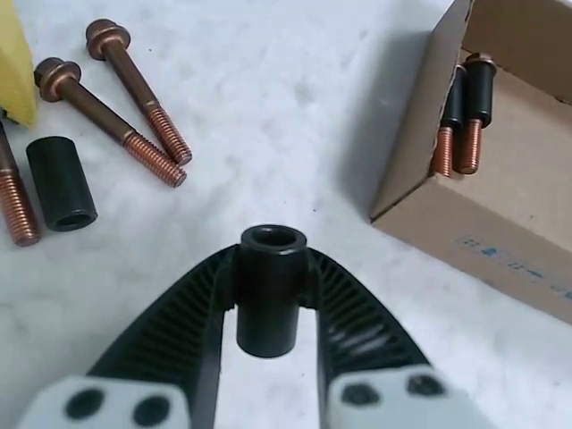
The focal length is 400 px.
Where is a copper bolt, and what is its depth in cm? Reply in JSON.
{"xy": [56, 76], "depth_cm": 16.6}
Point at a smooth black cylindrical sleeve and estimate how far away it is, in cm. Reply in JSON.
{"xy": [64, 196], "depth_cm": 14.8}
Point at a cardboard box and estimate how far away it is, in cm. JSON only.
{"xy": [497, 222], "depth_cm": 13.9}
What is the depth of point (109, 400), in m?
0.074
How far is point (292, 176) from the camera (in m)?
0.183
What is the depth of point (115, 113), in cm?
18.2
